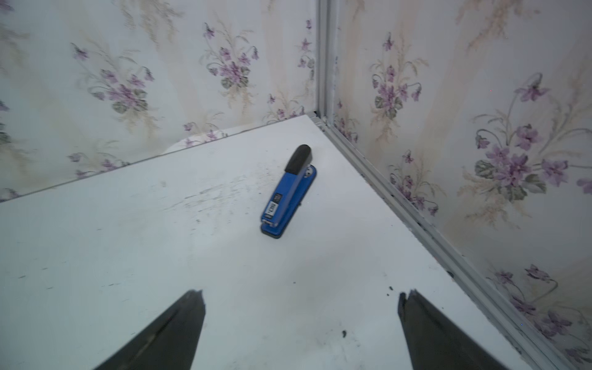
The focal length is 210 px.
Please report the distance between the lens and the blue stapler @ (288, 195).
(a) 32.6 centimetres
(b) 266.9 centimetres
(c) 65.6 centimetres
(d) 132.4 centimetres
Answer:
(a) 32.6 centimetres
What is the distance between the camera and pixel (137, 316)?
(a) 26.0 centimetres
(b) 49.4 centimetres
(c) 93.8 centimetres
Answer:
(a) 26.0 centimetres
How much further from the camera does pixel (452, 160) appear to be than pixel (345, 355)?
(a) 8.9 centimetres
(b) 5.4 centimetres
(c) 2.0 centimetres
(d) 3.2 centimetres
Answer:
(a) 8.9 centimetres
Which is farther away in this picture, pixel (391, 347) or pixel (288, 214)?
(a) pixel (288, 214)
(b) pixel (391, 347)
Answer:
(a) pixel (288, 214)
